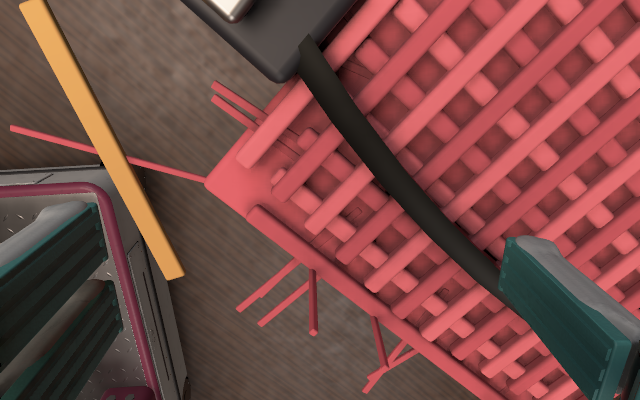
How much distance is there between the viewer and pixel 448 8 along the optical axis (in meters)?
0.216

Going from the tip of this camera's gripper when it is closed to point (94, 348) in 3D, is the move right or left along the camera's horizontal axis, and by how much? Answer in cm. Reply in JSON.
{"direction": "left", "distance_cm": 6.0}

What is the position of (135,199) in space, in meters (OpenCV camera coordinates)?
(-0.115, 0.000, 0.263)

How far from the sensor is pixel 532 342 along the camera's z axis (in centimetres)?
29.7

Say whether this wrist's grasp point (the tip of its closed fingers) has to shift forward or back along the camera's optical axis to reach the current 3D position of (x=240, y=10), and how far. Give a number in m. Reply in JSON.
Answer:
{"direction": "forward", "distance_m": 0.057}

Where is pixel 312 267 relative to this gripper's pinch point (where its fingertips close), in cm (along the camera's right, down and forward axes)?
(-0.2, 2.4, 14.3)

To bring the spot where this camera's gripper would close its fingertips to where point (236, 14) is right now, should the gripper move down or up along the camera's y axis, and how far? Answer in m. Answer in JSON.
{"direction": "up", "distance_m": 0.103}

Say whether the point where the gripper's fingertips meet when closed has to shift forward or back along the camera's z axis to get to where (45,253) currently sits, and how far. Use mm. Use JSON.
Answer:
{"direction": "back", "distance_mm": 34}

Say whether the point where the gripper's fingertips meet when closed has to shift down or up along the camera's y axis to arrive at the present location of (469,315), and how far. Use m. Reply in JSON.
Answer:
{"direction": "down", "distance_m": 0.063}

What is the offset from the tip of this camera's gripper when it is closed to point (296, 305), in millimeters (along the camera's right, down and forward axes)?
(-64, 281, 1070)

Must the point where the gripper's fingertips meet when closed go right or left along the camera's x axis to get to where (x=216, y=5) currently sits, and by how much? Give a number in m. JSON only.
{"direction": "left", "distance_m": 0.042}

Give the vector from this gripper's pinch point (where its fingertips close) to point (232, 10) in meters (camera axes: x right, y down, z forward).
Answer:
(-0.035, -0.104, 0.056)

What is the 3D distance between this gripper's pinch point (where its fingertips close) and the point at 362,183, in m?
0.125

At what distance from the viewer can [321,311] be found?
1211mm

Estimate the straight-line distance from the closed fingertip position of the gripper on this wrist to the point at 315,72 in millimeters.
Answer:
120

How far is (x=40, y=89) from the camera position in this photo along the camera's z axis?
3.164 feet

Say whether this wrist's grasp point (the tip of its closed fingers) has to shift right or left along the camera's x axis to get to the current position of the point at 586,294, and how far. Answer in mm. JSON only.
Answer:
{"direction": "right", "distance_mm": 66}
